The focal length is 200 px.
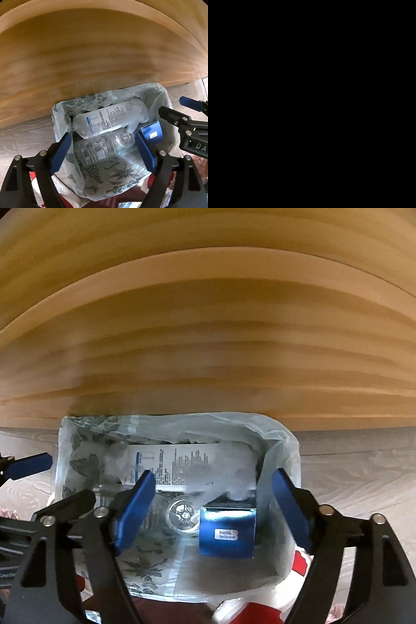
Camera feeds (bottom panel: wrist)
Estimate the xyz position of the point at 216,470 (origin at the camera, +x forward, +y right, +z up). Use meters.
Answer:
(0.256, 0.011, -0.073)

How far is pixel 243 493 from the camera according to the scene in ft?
0.80

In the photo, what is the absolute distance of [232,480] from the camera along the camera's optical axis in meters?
0.25

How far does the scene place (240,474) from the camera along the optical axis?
0.25m

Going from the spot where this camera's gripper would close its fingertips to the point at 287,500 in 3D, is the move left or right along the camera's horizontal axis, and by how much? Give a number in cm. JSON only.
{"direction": "right", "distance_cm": 3.9}

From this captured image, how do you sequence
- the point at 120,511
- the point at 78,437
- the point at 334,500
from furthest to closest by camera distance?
the point at 334,500
the point at 78,437
the point at 120,511

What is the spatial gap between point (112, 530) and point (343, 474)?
406 millimetres

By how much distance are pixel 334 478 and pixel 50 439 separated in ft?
2.11

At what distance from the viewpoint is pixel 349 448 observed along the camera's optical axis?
1.100 ft

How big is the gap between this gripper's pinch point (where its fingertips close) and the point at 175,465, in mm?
147

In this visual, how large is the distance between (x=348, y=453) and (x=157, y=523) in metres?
0.39

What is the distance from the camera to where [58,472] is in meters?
0.18

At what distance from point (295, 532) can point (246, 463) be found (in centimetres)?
17.4

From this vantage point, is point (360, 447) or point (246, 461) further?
point (360, 447)

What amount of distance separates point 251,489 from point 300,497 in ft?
0.53

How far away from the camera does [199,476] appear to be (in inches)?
10.09

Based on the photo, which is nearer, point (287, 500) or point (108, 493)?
point (287, 500)

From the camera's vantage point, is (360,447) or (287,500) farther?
(360,447)

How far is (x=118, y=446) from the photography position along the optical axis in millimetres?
275

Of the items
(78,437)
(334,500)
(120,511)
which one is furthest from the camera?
(334,500)

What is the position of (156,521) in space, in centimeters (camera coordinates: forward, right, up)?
(25.1, -7.6, -15.2)

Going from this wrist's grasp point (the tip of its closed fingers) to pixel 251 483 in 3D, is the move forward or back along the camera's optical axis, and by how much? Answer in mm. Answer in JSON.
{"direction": "forward", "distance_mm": 117}

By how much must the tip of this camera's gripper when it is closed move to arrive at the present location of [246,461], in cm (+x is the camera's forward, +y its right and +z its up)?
(12.7, 4.6, -2.1)

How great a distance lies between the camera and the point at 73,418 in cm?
22.1

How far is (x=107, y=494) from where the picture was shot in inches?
9.55

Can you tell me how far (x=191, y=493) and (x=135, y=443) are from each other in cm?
10.8

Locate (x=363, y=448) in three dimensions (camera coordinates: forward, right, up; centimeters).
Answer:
(33.4, 34.5, -7.0)
